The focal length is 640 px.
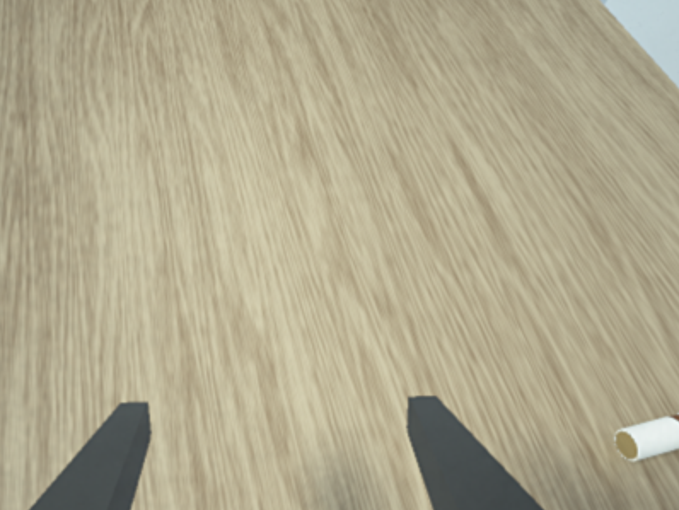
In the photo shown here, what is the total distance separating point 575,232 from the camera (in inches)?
15.71

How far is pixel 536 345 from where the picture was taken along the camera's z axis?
0.341 meters

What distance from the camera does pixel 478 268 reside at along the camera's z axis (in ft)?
1.202

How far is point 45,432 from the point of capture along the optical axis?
259 mm

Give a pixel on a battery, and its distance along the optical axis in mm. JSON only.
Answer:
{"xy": [669, 434], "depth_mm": 308}

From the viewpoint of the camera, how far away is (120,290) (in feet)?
1.015

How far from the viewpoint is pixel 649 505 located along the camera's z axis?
299 mm

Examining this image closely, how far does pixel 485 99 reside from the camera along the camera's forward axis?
0.466 m

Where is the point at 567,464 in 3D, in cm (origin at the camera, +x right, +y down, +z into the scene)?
(10.2, 9.5, 30.3)

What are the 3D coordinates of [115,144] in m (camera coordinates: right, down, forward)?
(-0.135, -0.067, 0.371)

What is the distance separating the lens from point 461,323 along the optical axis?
0.340 m

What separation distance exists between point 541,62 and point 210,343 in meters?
0.353
